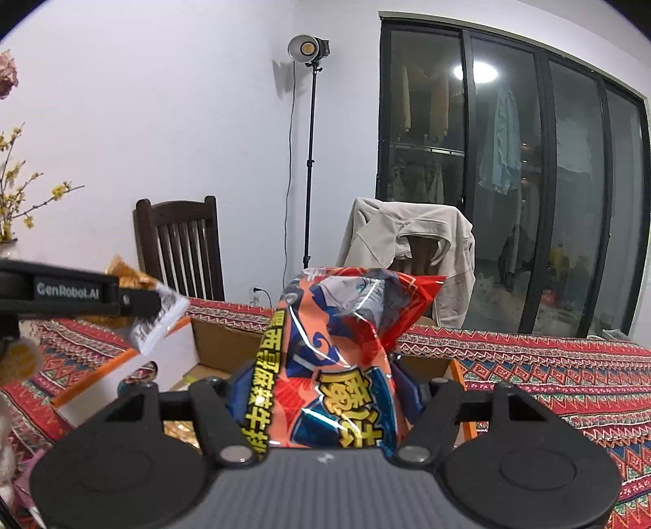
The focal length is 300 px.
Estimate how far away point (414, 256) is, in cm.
114.8
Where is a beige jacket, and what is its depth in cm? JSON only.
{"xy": [378, 228], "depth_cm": 113.9}
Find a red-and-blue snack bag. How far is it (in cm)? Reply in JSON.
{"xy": [320, 386], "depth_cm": 11.5}
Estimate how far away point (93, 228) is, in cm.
57.9
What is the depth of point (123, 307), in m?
0.112
